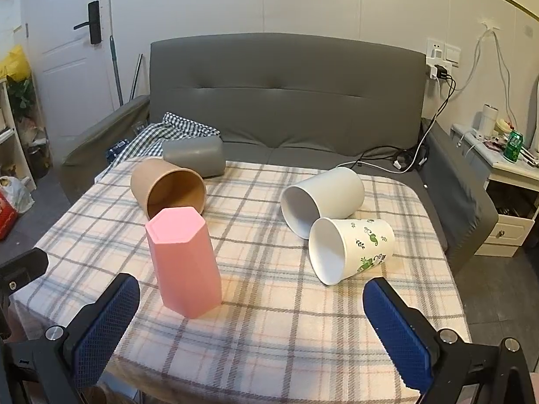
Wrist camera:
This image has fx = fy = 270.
the pink cup at (181, 247) measured width: 5.3 centimetres
the grey cylindrical cup at (200, 155)-the pink cup at (181, 247) closer to camera: the pink cup
